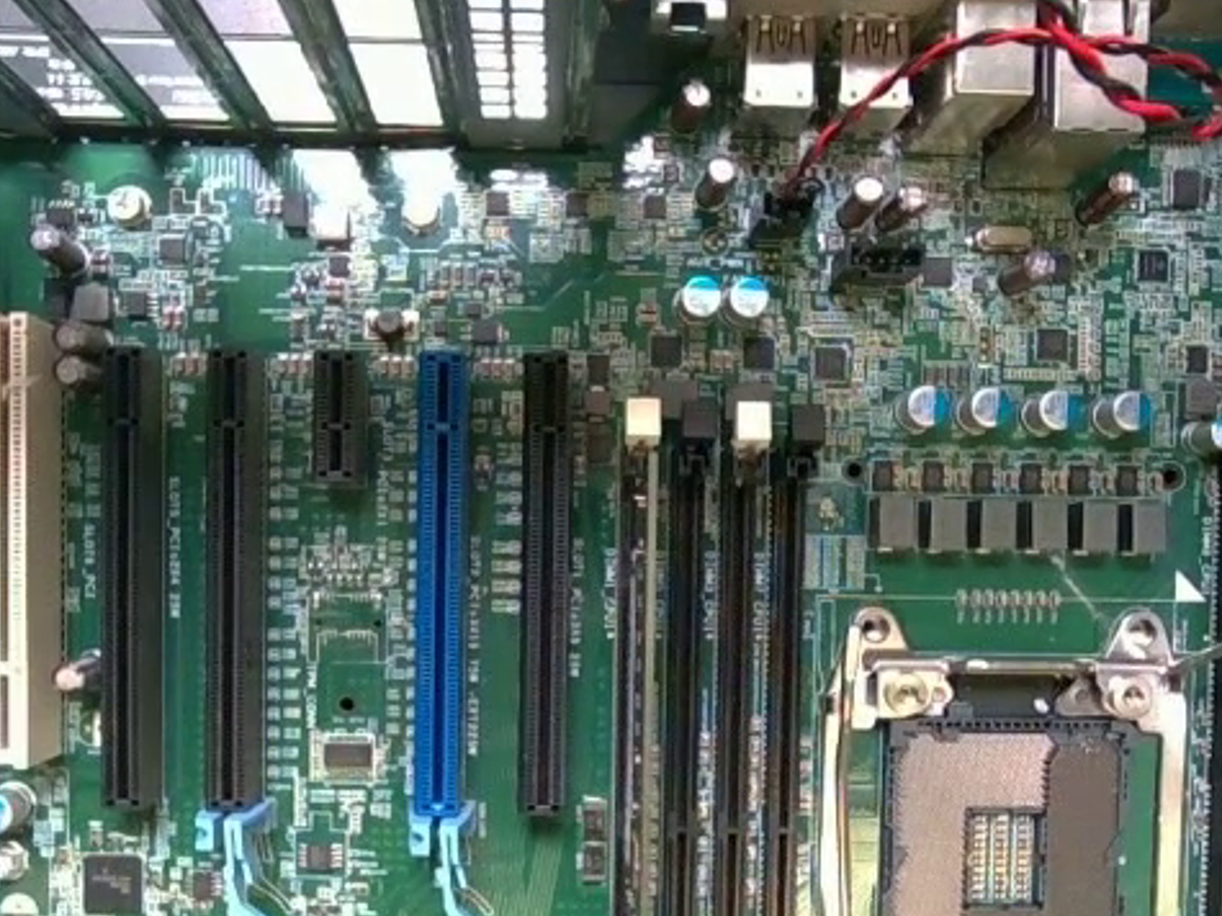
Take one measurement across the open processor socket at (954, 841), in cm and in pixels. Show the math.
Physical span: about 7.8 cm
Edges: (819, 840), (1185, 844)
Span in the image = sqrt((1185 - 819)^2 + (844 - 840)^2) = 366 px
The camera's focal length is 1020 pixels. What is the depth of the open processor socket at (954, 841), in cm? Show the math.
Depth = focal length * physical span / span in the image = 1020 * 7.8 / 366 = 21.7 cm
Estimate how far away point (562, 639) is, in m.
0.201
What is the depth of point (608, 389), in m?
0.206
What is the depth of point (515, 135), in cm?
19.9
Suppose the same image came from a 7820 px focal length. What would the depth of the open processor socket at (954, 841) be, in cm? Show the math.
Depth = focal length * physical span / span in the image = 7820 * 7.8 / 366 = 166.7 cm
